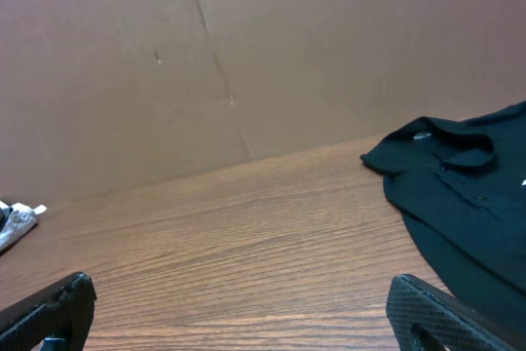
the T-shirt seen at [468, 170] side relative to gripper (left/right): right
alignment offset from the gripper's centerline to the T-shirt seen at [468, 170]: right: 10.8 inches, down: 3.2 inches
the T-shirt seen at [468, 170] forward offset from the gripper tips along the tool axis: 10.9 inches
